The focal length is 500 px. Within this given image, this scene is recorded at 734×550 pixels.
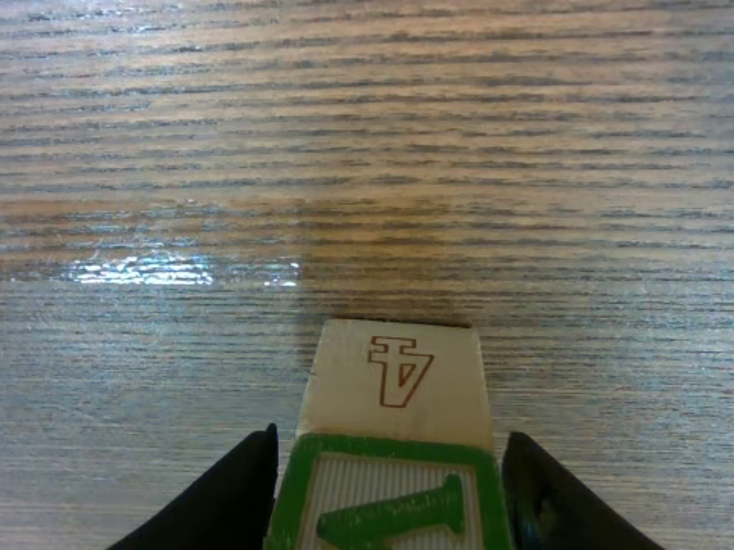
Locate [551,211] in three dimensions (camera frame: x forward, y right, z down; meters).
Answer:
(0.084, 0.032, -0.011)

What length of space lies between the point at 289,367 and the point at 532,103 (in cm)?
7.2

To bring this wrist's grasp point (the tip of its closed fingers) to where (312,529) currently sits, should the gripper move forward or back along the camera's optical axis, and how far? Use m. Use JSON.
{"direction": "back", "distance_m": 0.030}

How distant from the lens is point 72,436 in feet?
0.426

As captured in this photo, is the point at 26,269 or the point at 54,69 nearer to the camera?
the point at 54,69

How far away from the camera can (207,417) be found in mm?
121

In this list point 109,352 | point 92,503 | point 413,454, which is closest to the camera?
point 413,454

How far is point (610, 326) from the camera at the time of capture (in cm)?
9.5

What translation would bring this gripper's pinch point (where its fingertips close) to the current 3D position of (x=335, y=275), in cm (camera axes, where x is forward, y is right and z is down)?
(0.1, -1.0, -3.4)

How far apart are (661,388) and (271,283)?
8.4 cm

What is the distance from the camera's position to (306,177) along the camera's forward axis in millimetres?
86

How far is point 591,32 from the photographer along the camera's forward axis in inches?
2.74

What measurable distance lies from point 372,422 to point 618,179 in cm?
5.6

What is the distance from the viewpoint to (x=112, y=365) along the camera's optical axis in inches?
4.53

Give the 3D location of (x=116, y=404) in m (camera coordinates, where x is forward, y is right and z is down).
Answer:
(0.122, -0.060, 0.031)

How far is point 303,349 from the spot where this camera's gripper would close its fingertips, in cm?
2.8

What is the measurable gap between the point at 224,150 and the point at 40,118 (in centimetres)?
3.2

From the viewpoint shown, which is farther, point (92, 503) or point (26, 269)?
point (92, 503)

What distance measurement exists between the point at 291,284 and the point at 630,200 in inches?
2.49

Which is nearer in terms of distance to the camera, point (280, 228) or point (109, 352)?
point (280, 228)

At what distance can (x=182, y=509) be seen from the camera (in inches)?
2.54

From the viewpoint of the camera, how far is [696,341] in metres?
0.095

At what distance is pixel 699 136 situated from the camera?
7.5cm

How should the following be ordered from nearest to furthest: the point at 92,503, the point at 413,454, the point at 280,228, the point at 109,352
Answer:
the point at 413,454, the point at 280,228, the point at 109,352, the point at 92,503

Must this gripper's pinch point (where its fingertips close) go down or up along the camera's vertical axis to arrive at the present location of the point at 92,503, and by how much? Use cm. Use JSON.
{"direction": "down", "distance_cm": 3.1}

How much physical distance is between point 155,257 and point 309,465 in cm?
5.3

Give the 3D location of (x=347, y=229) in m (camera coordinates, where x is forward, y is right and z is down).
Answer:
(0.090, -0.003, -0.008)
